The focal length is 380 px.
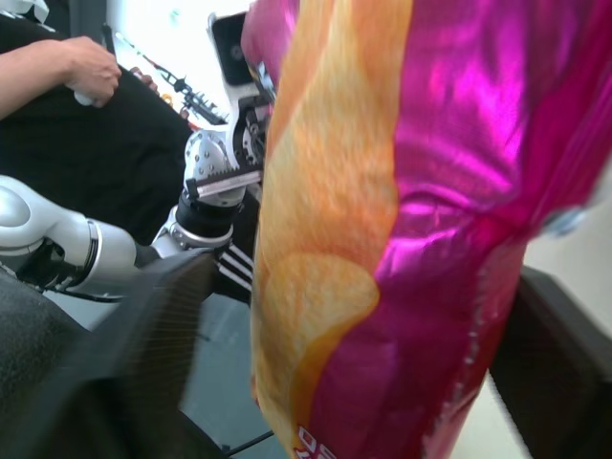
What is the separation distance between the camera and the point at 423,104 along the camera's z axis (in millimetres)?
58

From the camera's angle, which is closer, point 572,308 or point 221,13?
point 572,308

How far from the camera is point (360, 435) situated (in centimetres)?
7.2

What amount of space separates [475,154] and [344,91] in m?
0.023

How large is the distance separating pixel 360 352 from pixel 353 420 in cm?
1.5

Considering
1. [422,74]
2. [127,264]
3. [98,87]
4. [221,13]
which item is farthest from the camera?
[98,87]

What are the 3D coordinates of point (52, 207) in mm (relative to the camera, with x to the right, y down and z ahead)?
(-201, -17, 301)

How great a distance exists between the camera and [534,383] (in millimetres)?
69

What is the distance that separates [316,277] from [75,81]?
89.4 cm

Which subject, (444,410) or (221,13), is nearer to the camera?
(444,410)

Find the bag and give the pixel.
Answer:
(382, 240)

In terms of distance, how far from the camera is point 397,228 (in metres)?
0.059

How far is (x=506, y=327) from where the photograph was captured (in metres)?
0.076

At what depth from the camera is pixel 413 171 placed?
0.060m

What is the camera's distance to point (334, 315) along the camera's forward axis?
0.069 m

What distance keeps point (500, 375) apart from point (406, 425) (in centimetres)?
2.4

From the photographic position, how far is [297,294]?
7.6 centimetres

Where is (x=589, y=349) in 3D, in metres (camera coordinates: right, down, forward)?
(0.046, 0.020, 0.060)
